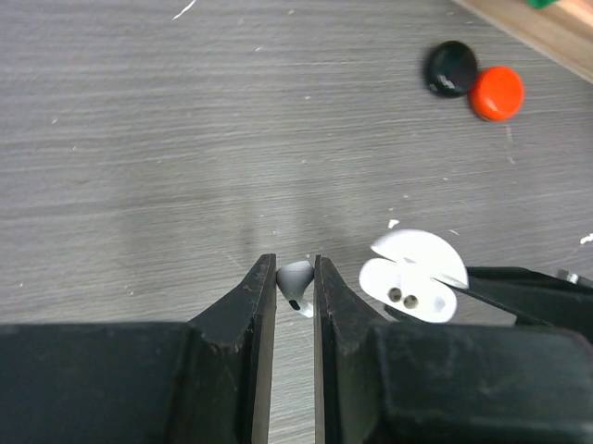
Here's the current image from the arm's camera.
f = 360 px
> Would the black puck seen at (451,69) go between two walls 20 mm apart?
No.
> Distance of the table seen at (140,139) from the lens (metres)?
0.267 m.
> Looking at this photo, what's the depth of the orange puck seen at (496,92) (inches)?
12.7 in.
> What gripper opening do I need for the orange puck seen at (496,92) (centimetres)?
5.1 cm.
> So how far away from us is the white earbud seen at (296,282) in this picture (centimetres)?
14.7 cm.
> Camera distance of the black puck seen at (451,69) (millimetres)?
311 mm.
